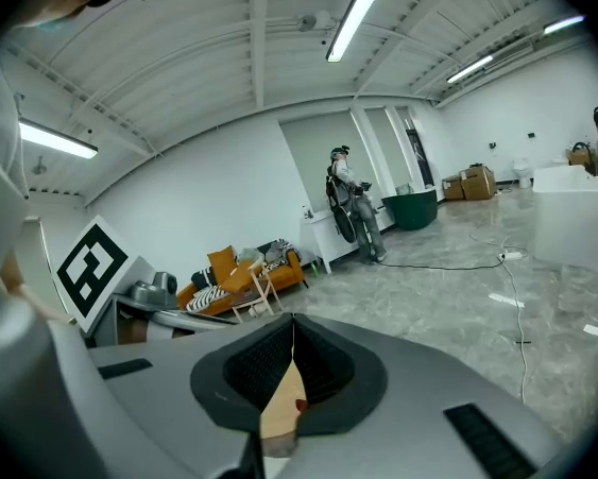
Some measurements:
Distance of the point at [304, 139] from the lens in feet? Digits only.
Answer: 8.2
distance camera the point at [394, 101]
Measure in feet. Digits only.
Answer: 9.0
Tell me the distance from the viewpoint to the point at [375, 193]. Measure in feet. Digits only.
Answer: 9.6
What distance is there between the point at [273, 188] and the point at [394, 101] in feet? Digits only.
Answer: 11.9
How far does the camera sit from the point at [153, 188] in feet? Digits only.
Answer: 6.5
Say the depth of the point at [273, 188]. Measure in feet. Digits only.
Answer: 7.9
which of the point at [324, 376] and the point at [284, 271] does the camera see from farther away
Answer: point at [284, 271]
